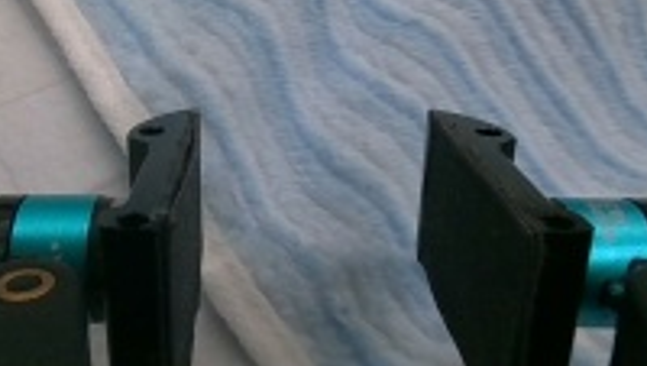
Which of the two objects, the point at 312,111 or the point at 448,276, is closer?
the point at 448,276

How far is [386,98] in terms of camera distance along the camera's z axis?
15.1 cm

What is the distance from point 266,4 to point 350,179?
0.151 feet

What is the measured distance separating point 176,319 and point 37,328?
0.063 feet

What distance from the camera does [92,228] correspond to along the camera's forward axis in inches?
2.97

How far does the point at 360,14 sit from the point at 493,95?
1.37 inches

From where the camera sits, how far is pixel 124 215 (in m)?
0.071

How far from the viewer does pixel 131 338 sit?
73 mm

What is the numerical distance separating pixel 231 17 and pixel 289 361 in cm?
7.4

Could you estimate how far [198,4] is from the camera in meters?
0.148

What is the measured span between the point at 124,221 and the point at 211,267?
0.049 meters

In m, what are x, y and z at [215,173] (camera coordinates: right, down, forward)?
(-0.020, -0.002, 0.128)

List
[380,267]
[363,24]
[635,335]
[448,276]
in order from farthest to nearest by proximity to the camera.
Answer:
[363,24], [380,267], [448,276], [635,335]

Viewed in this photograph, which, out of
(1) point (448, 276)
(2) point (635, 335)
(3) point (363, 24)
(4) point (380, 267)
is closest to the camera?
(2) point (635, 335)

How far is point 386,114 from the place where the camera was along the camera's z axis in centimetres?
14.8

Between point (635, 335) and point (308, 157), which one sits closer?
point (635, 335)

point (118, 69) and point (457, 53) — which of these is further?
point (457, 53)

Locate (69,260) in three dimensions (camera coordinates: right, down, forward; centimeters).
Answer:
(-2.8, 0.8, 7.4)

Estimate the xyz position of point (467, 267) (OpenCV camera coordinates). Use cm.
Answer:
(1.7, 1.0, 9.0)

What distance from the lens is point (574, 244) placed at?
74 mm

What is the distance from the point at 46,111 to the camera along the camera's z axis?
12.3 centimetres

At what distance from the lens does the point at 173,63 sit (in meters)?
0.138
